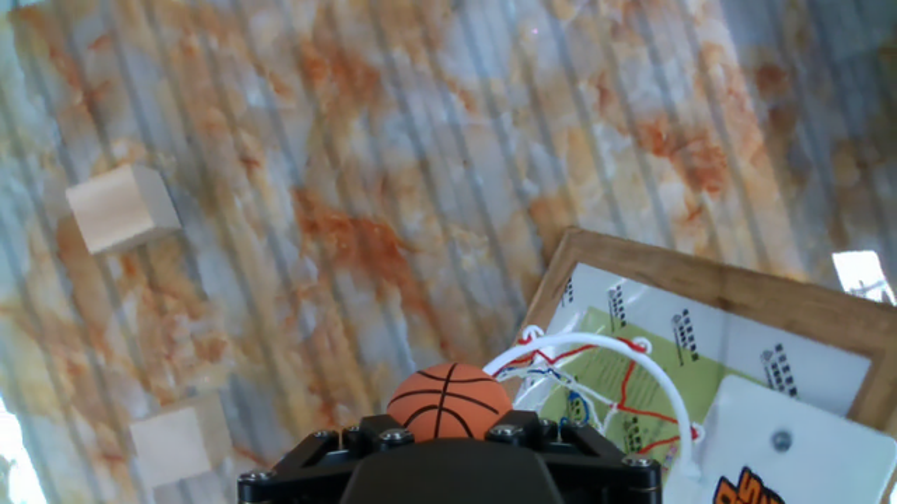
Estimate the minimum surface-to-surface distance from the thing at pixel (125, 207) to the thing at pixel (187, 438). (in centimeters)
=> 14 centimetres
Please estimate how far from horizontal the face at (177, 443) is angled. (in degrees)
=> 1 deg
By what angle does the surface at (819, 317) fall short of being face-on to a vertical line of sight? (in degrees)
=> 72 deg
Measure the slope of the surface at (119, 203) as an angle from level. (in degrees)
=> 1 deg
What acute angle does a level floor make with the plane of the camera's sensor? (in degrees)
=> 1 deg
